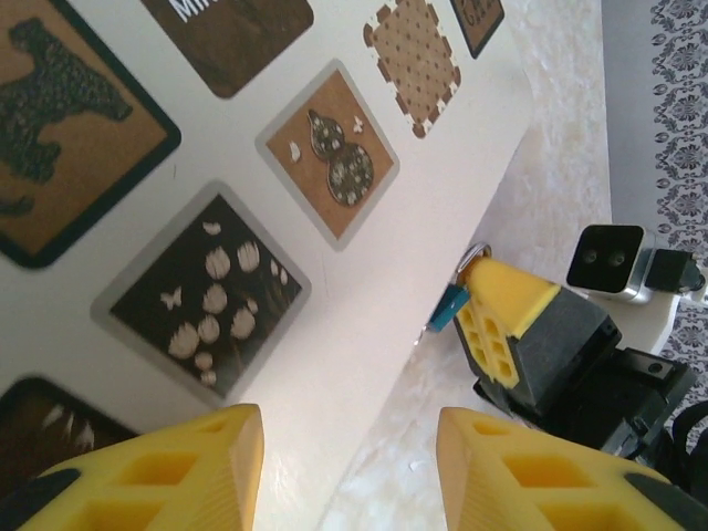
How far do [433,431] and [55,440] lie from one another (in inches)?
10.26

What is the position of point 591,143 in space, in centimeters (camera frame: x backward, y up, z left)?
(-50.1, 14.6, -28.4)

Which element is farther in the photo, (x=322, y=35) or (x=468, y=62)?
(x=468, y=62)

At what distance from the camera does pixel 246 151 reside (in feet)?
0.326

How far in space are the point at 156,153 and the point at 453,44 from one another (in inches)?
4.62

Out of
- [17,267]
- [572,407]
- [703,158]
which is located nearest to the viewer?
[17,267]

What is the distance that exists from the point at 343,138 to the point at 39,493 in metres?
0.099

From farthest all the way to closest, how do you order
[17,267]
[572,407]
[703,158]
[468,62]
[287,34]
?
[703,158], [572,407], [468,62], [287,34], [17,267]

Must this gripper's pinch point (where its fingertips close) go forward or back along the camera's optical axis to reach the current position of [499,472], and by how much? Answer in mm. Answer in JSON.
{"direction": "back", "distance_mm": 29}

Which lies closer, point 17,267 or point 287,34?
point 17,267

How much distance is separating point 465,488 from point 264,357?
0.053 metres

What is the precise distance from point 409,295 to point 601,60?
0.541 m

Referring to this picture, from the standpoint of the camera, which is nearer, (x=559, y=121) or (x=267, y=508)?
(x=267, y=508)

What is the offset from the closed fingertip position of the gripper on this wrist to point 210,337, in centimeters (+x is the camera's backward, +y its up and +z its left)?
(-0.1, 1.9, 3.1)

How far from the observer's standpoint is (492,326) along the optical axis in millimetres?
210

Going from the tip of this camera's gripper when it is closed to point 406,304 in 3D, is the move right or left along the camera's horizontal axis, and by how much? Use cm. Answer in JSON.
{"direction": "right", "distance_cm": 1.8}

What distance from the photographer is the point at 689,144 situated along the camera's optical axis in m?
0.538

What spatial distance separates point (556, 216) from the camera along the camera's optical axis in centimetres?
43.7

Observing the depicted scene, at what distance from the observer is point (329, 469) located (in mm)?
121

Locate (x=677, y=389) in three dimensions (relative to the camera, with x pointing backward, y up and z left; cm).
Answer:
(-19.5, -5.5, -15.0)

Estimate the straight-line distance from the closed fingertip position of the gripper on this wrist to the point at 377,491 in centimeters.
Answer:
19.4

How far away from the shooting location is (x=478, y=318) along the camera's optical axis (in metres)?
0.214

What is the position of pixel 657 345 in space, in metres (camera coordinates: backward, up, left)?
(-0.225, -0.040, -0.163)

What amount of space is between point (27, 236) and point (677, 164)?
68.8 cm

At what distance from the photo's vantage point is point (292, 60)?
0.353 feet

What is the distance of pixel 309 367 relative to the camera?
115 mm

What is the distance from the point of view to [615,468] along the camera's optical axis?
6.6 cm
